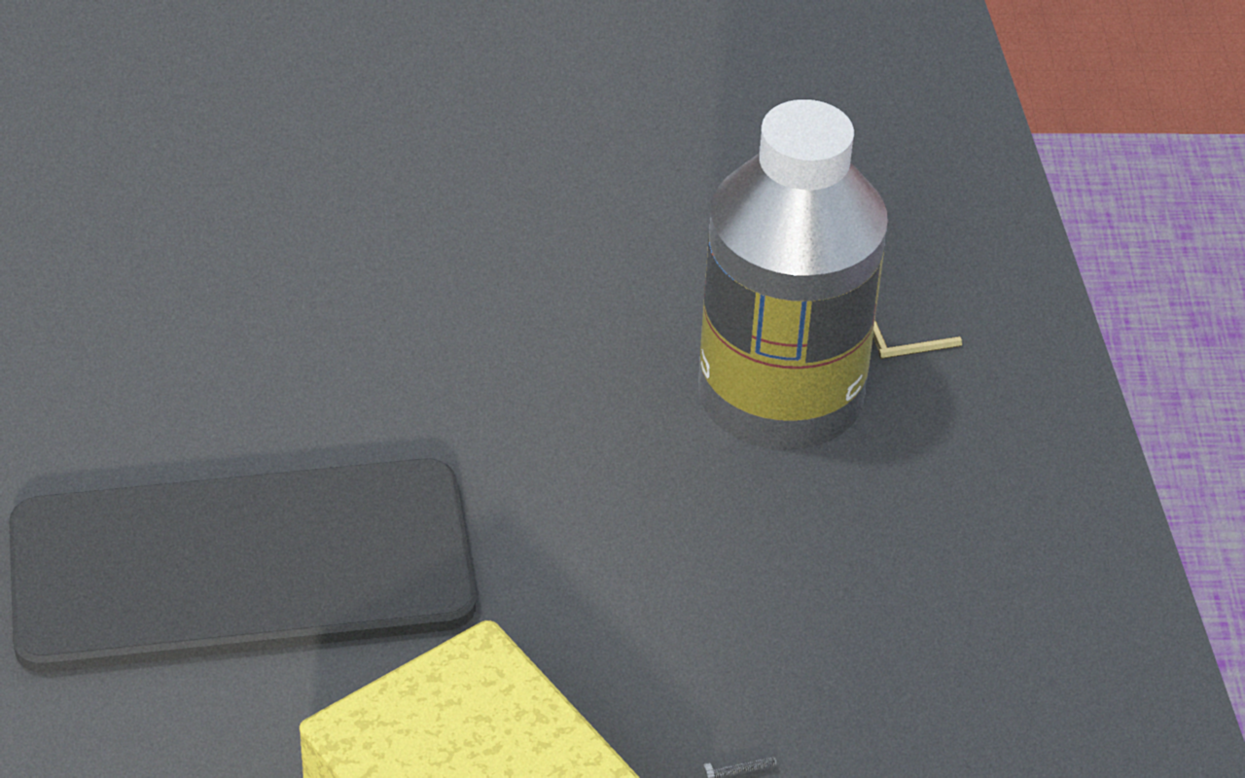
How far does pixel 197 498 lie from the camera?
1.021m

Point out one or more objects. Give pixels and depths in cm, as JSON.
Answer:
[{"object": "bolt", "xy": [736, 768], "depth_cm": 95.4}]

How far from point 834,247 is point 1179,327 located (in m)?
0.175

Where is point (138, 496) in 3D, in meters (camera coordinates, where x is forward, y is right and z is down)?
(1.021, -0.163, 0.036)

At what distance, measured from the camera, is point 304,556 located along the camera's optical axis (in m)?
1.005

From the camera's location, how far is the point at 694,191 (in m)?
1.149

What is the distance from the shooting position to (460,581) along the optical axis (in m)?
1.000

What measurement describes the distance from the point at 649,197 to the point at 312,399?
16.2 centimetres

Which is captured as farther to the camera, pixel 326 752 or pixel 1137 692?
pixel 1137 692

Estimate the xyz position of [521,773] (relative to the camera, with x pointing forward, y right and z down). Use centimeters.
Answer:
(91.0, -3.0, 11.6)

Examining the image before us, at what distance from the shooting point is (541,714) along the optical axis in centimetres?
92.5

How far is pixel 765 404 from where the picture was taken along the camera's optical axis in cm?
104.2

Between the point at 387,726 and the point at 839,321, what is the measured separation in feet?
0.704

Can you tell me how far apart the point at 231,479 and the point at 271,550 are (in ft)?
0.116

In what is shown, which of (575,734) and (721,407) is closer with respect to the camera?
(575,734)

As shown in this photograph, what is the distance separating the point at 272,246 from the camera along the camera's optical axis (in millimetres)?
1120

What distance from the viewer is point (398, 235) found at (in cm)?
112.6

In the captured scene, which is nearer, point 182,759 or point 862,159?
point 182,759
